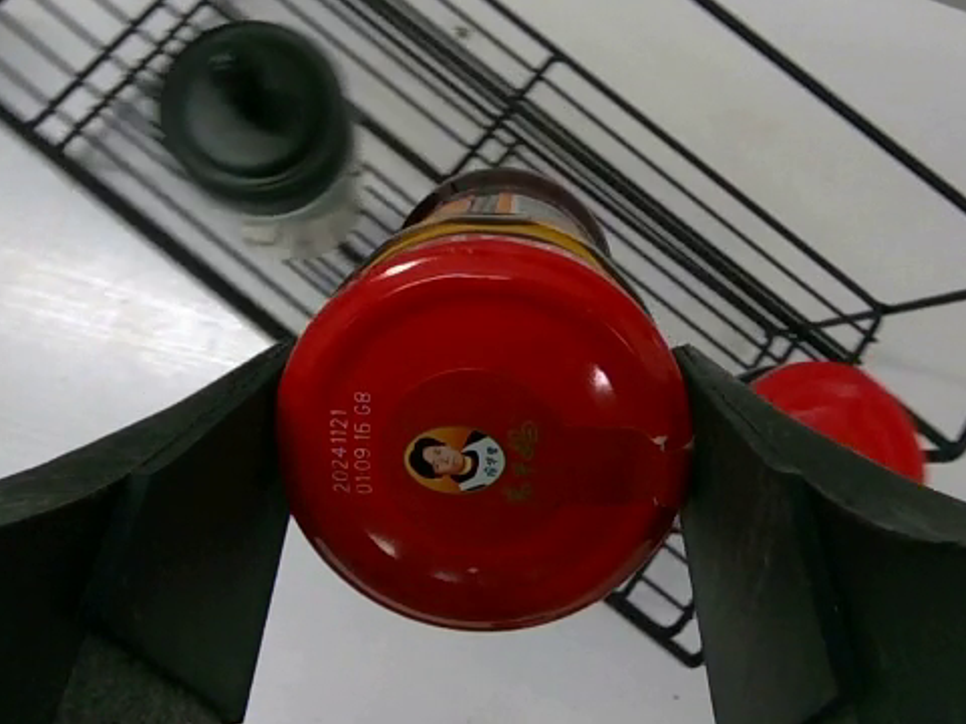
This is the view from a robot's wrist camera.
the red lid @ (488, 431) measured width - 6.2 cm
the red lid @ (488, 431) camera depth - 11.8 cm
